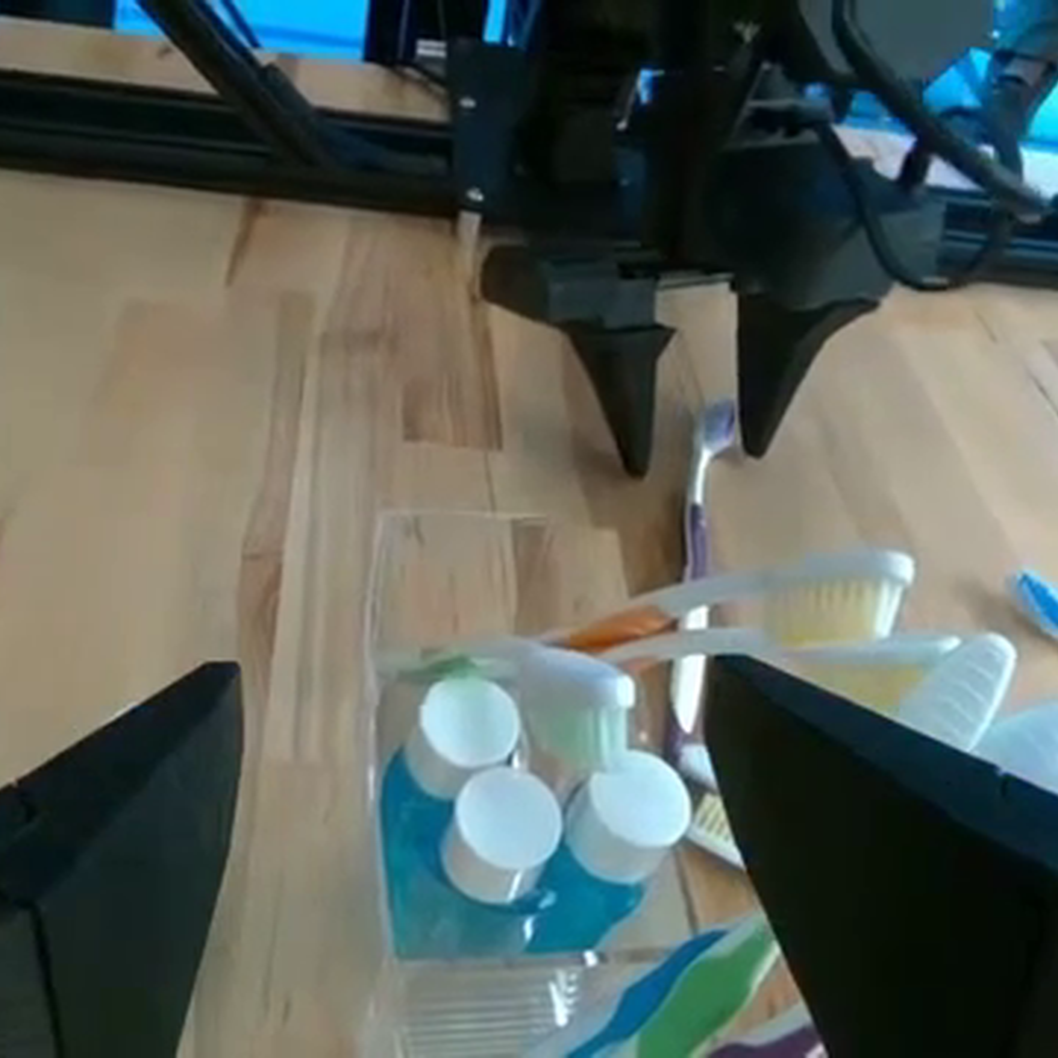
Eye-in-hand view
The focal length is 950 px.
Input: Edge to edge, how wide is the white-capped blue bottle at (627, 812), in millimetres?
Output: 20 millimetres.
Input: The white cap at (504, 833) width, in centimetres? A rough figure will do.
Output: 2 centimetres.
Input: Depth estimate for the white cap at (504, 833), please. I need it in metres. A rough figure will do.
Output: 0.19 metres.
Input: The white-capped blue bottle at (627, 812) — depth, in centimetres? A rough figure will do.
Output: 20 centimetres.
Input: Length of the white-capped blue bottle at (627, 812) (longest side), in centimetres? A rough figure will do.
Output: 5 centimetres.
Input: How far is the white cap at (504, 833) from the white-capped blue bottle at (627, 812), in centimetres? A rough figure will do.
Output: 3 centimetres.
